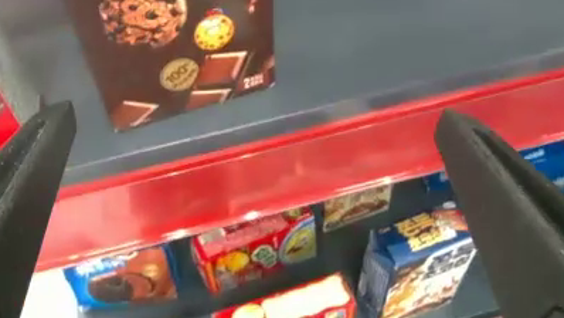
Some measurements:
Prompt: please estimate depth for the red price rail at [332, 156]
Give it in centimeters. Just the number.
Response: 22.9

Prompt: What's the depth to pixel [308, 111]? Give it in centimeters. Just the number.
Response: 22.5

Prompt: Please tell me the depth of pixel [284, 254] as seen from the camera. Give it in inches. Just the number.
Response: 21.4

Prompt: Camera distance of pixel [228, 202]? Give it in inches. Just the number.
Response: 8.8

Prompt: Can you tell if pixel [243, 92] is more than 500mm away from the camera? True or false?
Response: false

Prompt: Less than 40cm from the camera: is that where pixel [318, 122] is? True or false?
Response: true

